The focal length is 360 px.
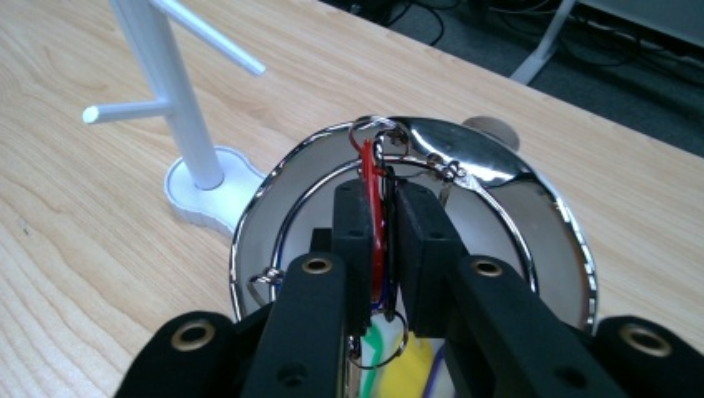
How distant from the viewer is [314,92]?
320 millimetres

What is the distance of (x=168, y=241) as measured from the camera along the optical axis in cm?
23.3

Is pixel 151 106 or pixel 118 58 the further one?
pixel 118 58

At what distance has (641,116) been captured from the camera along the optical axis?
4.074 feet

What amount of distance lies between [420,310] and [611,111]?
4.951ft

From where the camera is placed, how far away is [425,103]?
1.035 ft

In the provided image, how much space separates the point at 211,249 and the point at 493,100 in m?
0.263

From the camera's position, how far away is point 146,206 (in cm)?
24.7

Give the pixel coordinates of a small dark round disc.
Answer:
(488, 126)

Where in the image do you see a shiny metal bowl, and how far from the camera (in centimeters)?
[533,176], 11.1 centimeters

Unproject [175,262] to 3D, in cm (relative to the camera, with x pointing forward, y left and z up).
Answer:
(22.4, 11.0, -4.0)

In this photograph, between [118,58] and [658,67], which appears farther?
[658,67]

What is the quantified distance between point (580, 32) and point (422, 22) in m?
0.664

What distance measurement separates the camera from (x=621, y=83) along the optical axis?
1.334 meters

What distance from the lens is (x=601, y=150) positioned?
290 millimetres

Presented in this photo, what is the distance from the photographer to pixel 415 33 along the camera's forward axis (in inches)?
58.56

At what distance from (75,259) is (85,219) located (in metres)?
0.030

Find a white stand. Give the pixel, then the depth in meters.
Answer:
(170, 92), 0.178 meters

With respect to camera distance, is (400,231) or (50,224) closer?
(400,231)

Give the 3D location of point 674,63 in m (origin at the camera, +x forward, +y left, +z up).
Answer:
(1.406, -1.267, 0.529)
